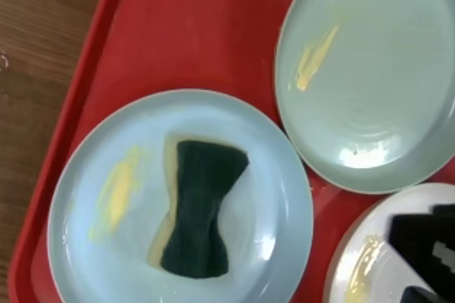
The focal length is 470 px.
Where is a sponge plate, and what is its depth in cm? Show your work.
Location: (176, 234)
Edge pixels: (48, 228), (312, 228)
Apparent span = 312 - 48 = 264 px
Physical span ≈ 18.4 cm
Distance = focal length × physical span / apparent span = 470 × 18.4 / 264 = 32.8 cm
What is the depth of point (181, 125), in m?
0.319
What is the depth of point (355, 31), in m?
0.353
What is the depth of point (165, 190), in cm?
32.2
